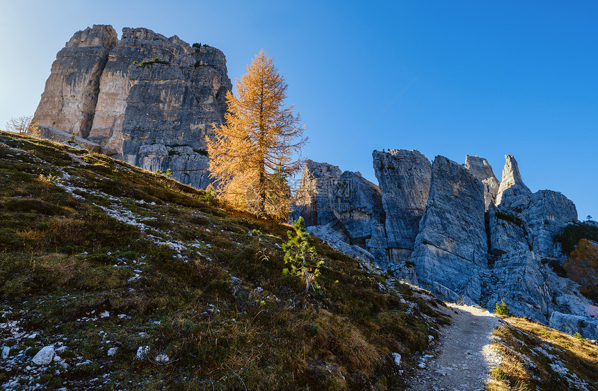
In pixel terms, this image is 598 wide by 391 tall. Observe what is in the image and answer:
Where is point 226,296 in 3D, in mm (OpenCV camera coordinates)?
(-2234, 3100, 7926)

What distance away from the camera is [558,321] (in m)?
32.4

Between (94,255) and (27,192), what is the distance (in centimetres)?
661

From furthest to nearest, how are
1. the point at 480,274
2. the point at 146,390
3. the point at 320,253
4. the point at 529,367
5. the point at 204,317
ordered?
1. the point at 480,274
2. the point at 320,253
3. the point at 529,367
4. the point at 204,317
5. the point at 146,390

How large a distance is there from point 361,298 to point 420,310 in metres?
4.36

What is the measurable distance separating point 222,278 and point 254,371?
382 cm

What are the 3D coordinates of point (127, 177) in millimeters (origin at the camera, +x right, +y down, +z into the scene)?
(-12717, -1341, 19125)

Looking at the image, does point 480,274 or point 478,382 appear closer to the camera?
point 478,382

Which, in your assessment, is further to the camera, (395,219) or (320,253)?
(395,219)

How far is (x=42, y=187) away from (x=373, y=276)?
1858cm

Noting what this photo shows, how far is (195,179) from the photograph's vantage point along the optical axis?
241 feet

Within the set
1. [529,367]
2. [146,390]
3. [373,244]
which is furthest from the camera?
[373,244]

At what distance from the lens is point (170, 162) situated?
74438 mm

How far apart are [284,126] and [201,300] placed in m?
16.7

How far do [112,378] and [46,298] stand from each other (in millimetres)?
2876

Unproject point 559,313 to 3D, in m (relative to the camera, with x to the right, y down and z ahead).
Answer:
(34.35, 15.59, 34.00)

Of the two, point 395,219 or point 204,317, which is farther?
point 395,219

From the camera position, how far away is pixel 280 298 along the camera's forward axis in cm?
916

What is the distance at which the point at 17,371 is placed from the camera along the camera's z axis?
3.85 m

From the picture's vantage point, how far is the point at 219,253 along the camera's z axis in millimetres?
10609

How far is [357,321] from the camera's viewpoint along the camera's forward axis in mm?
9883

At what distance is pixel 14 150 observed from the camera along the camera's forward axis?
639 inches

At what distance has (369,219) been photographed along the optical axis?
76.2 m
